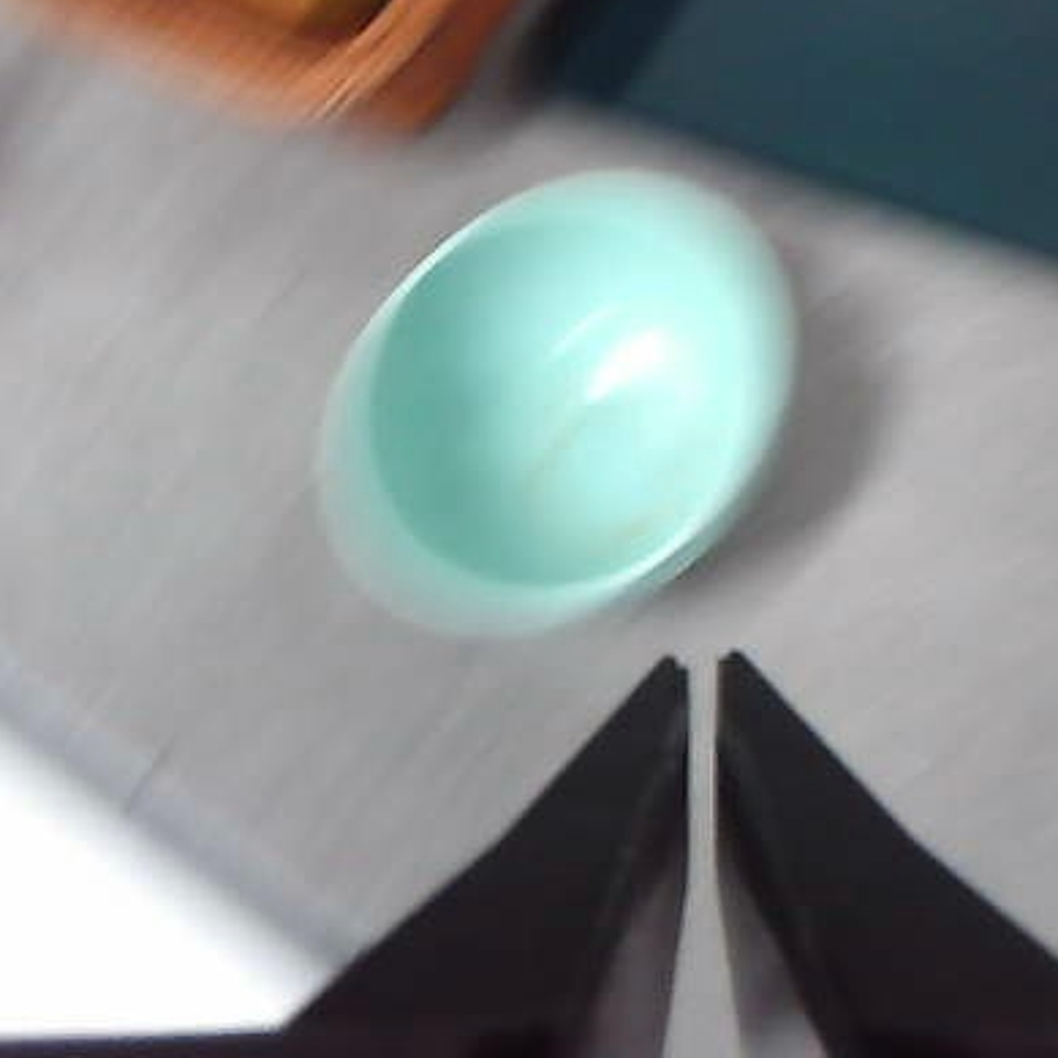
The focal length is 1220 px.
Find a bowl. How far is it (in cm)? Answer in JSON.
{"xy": [558, 401], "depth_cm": 37.9}
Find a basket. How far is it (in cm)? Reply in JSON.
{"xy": [447, 20], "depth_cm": 41.2}
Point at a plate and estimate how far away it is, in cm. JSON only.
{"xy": [1002, 25], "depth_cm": 39.7}
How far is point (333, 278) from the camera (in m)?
0.432
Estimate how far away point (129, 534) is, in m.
0.409
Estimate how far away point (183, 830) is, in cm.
36.0
